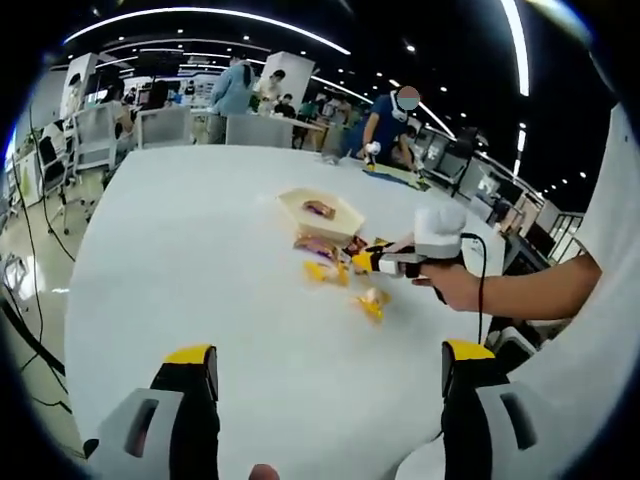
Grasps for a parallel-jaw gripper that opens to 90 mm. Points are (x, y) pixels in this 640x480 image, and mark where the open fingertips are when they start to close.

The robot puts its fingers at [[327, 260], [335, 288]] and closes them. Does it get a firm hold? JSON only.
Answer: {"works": true}

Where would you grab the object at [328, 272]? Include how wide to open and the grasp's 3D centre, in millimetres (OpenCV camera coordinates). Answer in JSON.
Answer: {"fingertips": [[301, 269], [348, 273]], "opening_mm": 87, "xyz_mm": [0, 42, 364]}

